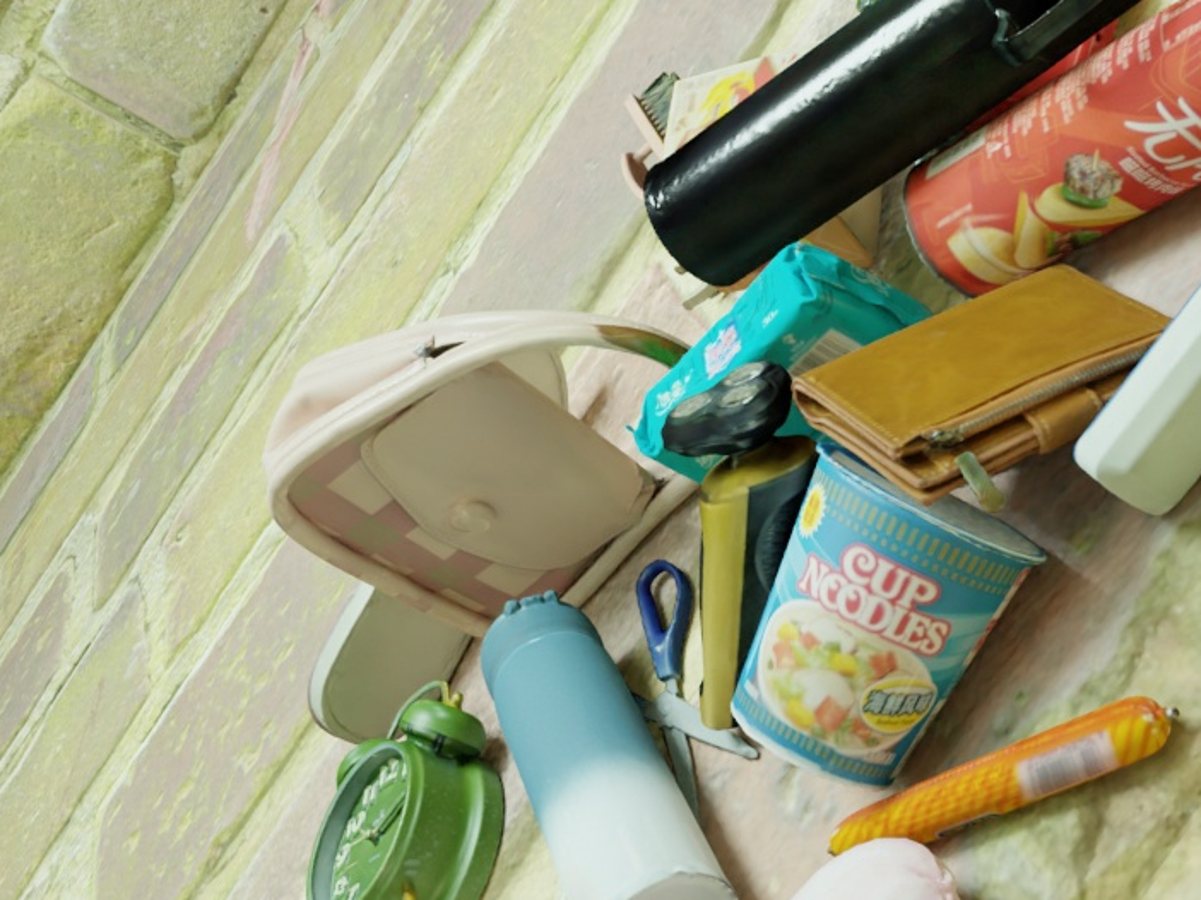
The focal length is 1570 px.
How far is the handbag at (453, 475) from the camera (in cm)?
82.1
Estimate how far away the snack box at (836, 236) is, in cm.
82.2
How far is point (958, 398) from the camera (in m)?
0.586
